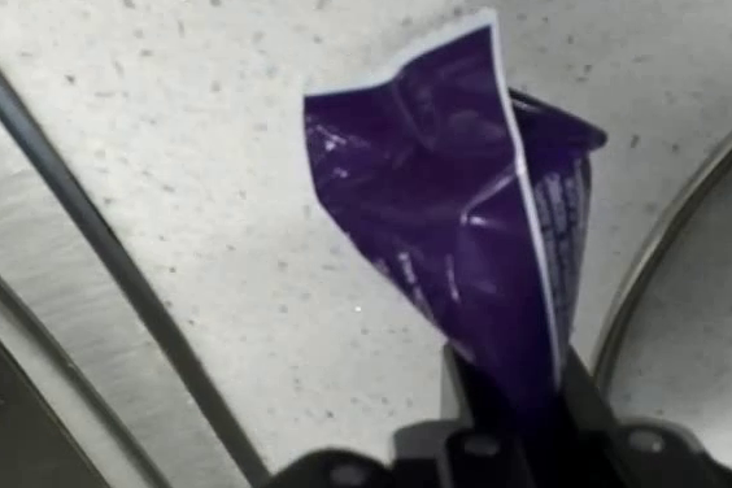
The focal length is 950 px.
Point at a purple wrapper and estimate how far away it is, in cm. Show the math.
Pixel: (426, 171)
Edges: (392, 284), (572, 116)
Apparent span = sqrt((572 - 392)^2 + (284 - 116)^2) = 246 px
Physical span: about 3.7 cm
Distance from the camera = focal length * physical span / apparent span = 950 * 3.7 / 246 = 14.3 cm
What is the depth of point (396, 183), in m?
0.14
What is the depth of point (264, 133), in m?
0.23
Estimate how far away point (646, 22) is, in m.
0.22
